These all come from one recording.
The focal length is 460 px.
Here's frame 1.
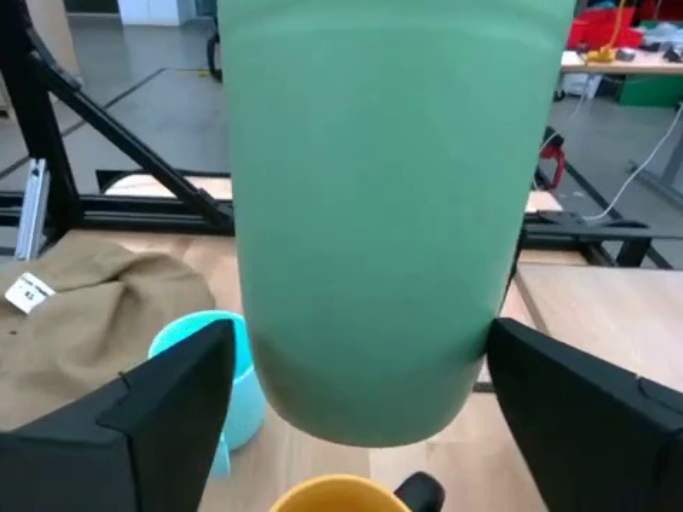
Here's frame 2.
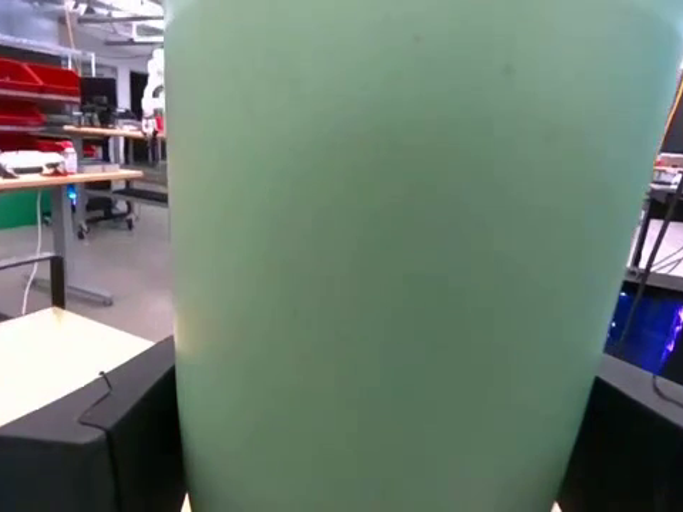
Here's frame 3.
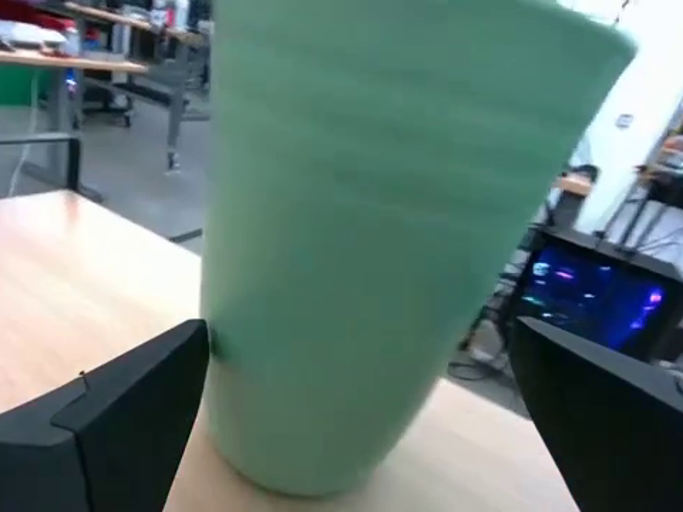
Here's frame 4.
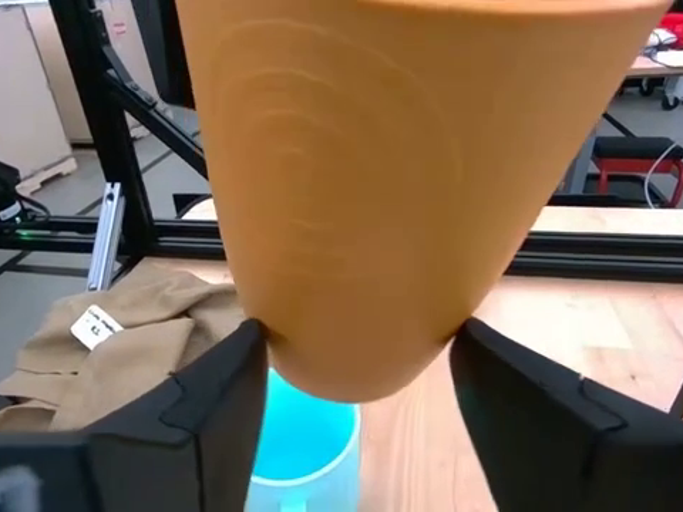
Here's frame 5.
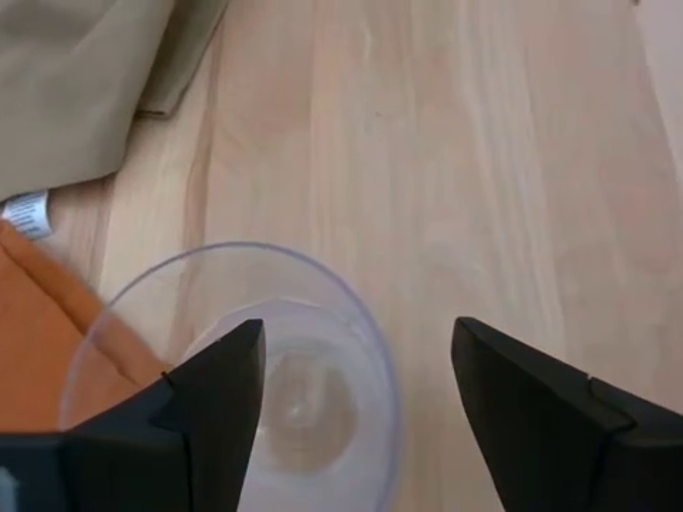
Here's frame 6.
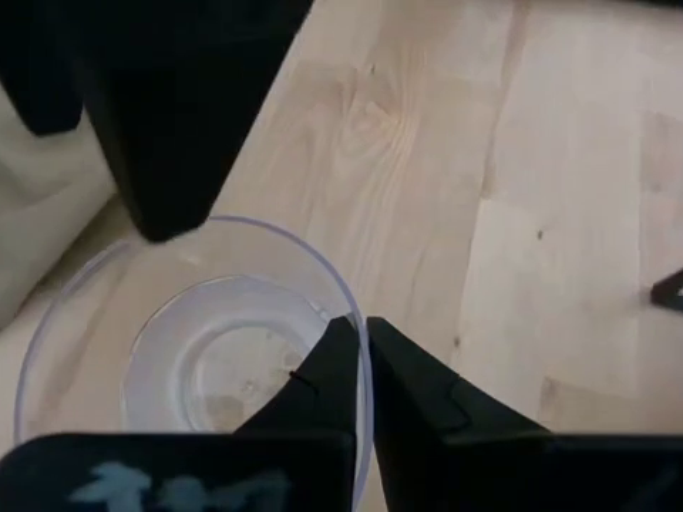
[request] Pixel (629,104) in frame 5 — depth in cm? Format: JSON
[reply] {"value_cm": 18.8}
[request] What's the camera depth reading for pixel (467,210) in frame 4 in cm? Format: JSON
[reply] {"value_cm": 6.8}
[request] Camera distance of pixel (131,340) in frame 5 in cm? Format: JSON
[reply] {"value_cm": 18.2}
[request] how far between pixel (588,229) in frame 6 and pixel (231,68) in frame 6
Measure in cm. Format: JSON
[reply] {"value_cm": 26.7}
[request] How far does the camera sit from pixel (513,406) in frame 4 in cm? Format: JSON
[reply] {"value_cm": 7.8}
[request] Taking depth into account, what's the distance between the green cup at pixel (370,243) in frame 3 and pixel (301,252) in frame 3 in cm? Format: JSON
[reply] {"value_cm": 1.2}
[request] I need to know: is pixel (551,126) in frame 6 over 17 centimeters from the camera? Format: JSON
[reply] {"value": true}
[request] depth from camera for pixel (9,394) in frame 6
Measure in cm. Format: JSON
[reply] {"value_cm": 22.1}
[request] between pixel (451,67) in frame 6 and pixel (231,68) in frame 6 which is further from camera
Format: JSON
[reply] {"value": "pixel (451,67) in frame 6"}
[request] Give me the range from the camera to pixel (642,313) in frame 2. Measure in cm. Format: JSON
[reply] {"value_cm": 179.3}
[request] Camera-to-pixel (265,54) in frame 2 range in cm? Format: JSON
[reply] {"value_cm": 4.8}
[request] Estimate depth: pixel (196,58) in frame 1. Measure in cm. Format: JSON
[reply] {"value_cm": 441.5}
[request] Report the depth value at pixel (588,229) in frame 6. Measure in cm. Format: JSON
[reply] {"value_cm": 27.5}
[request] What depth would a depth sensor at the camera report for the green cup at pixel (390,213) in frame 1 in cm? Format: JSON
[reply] {"value_cm": 7.5}
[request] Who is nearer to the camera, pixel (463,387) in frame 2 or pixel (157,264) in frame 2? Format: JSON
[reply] {"value": "pixel (463,387) in frame 2"}
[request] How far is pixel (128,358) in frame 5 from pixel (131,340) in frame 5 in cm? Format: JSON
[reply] {"value_cm": 0.8}
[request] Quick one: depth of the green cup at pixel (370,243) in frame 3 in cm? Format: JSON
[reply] {"value_cm": 8.0}
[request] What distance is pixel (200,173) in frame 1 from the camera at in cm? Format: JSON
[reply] {"value_cm": 76.5}
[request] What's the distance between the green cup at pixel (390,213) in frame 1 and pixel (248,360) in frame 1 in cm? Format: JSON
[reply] {"value_cm": 32.5}
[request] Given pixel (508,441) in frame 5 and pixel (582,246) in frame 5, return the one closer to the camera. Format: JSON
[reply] {"value": "pixel (508,441) in frame 5"}
